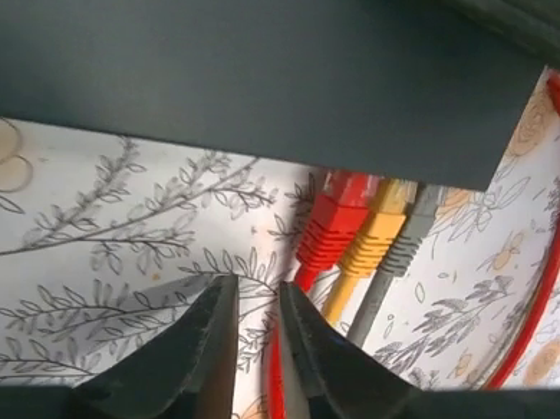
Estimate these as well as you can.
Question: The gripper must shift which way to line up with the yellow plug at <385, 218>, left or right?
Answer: right

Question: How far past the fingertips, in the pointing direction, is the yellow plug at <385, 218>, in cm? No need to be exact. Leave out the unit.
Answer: 2

